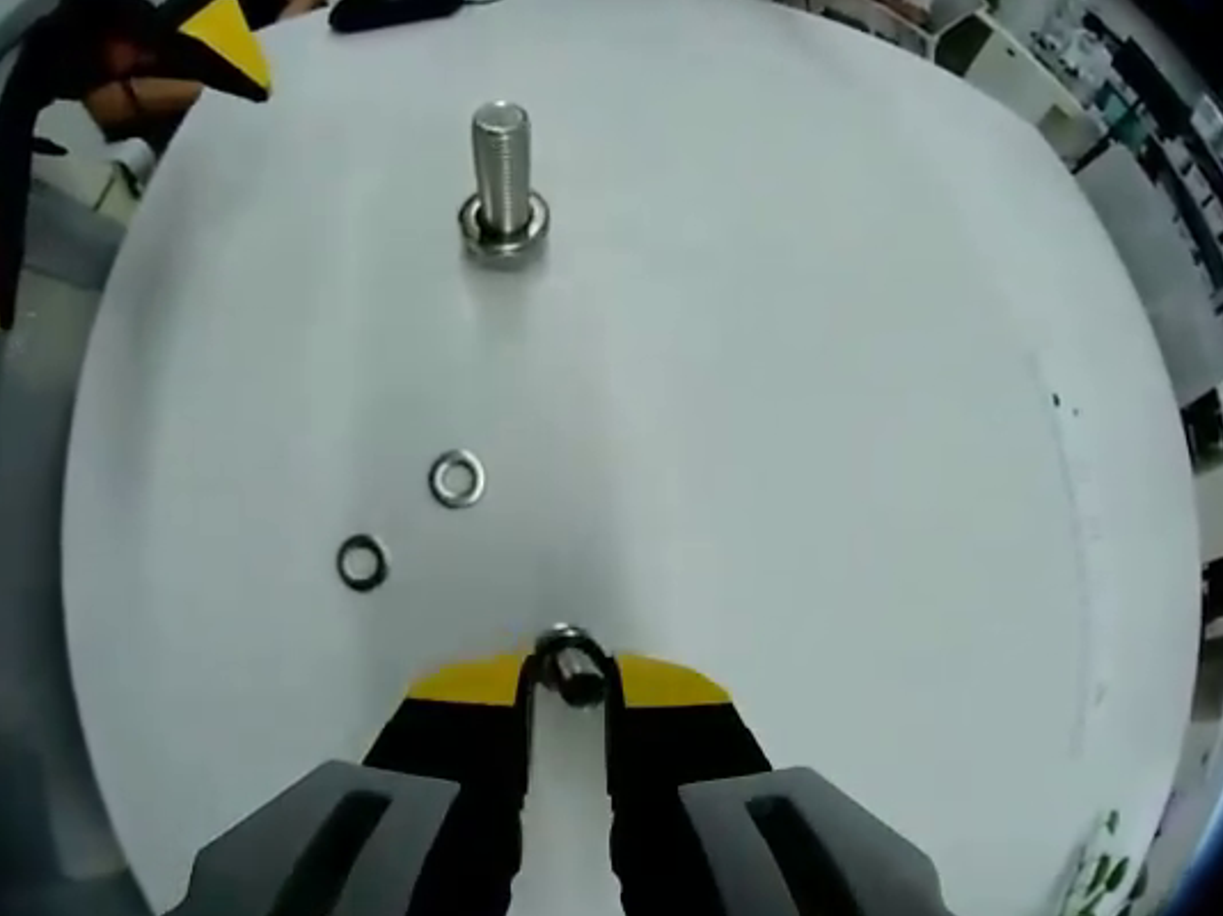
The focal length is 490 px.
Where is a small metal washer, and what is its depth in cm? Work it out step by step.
Position in the image: (456, 459)
Opposite edges: (456, 449), (456, 507)
Apparent size = 507 - 449 = 58 px
True size ~ 1.9 cm
Distance = focal length * true size / apparent size = 490 * 1.9 / 58 = 16.1 cm
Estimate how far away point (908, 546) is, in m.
0.159
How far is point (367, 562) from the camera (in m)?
0.152
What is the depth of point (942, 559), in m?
0.157
